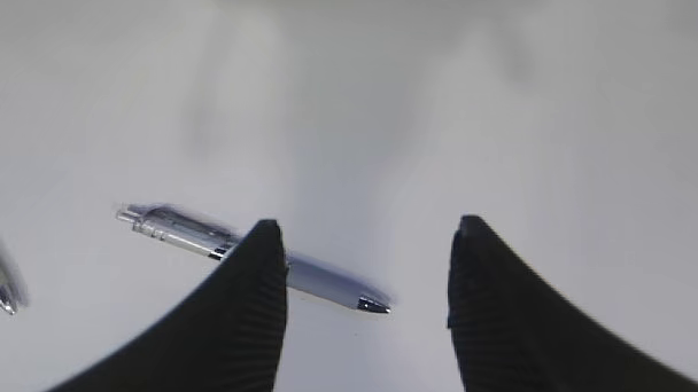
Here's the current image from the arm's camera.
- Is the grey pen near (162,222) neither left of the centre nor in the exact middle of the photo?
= no
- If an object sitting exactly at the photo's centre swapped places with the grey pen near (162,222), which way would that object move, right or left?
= left
